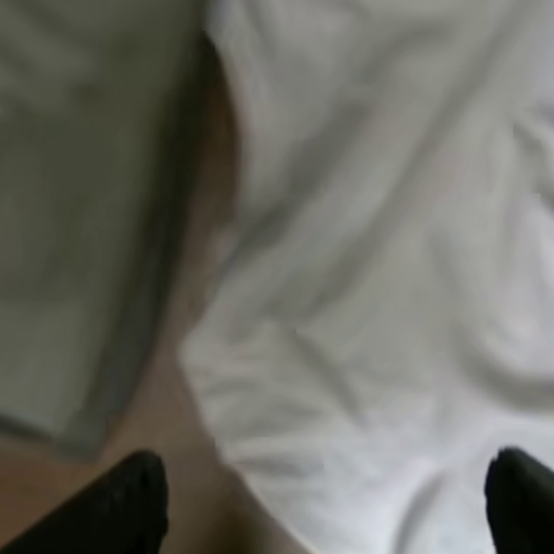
Estimate how much forward motion is left before the fingertips draw level with the white fabric @ x=544, y=270. Round it. Approx. 8 inches.
What's the lateral misalignment of the white fabric @ x=544, y=270 relative to the jaws? Round it. Close to 5 inches right.
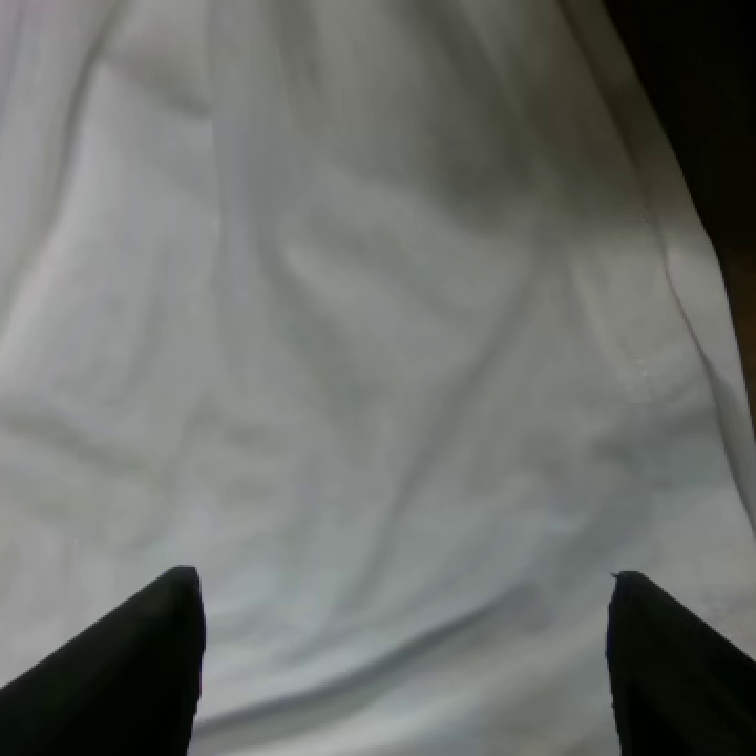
Estimate how much forward motion is left before the fingertips draw level with the white fabric @ x=211, y=303. Round it. Approx. 5 inches.
What's the lateral misalignment of the white fabric @ x=211, y=303 relative to the jaws? Round it. Close to 2 inches left.
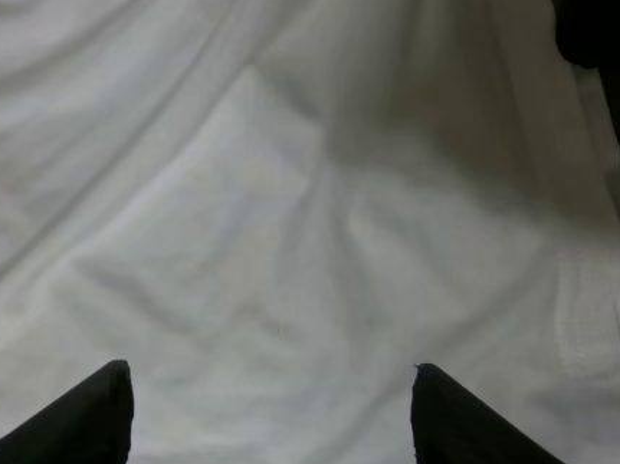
Estimate how much forward motion is left before the fingertips draw level with the white fabric @ x=240, y=180. Round it. Approx. 5 inches.
